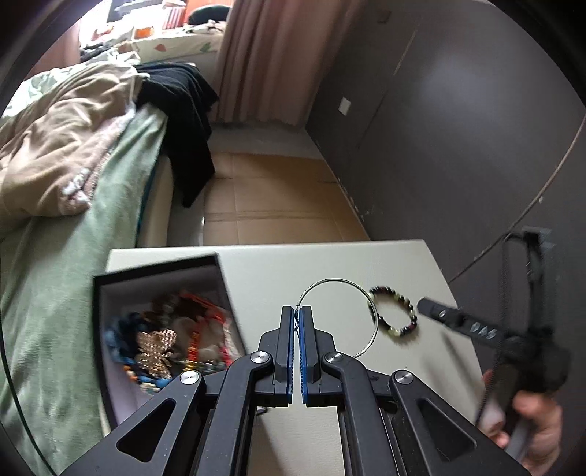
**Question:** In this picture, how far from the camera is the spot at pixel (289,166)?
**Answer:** ~114.8 cm.

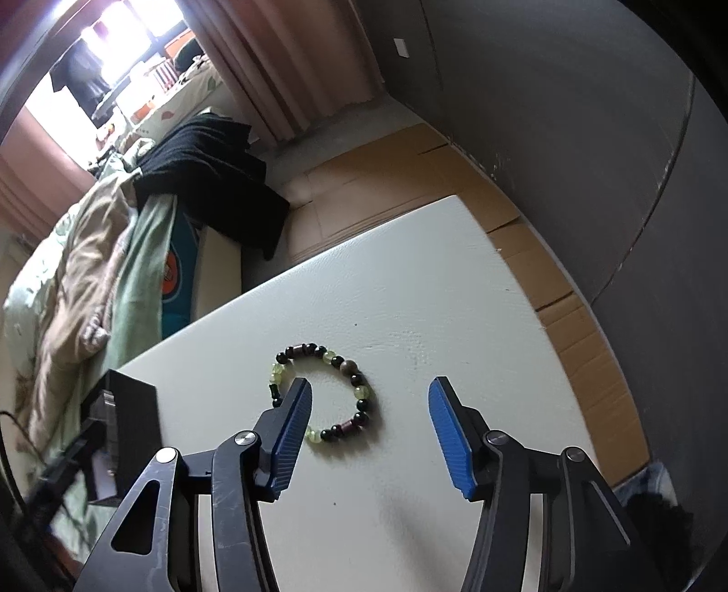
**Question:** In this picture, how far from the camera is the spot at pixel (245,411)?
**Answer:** ~17.2 cm.

